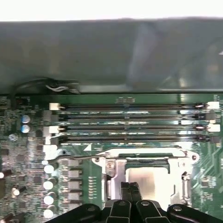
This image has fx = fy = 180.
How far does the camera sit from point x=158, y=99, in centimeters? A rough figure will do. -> 18cm
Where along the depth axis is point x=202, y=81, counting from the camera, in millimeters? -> 143mm
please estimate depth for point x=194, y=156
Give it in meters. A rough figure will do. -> 0.18m
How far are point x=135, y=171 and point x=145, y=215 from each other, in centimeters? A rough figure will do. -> 7cm
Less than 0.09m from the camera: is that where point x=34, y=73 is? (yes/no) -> no
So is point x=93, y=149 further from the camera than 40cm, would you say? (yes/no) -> no
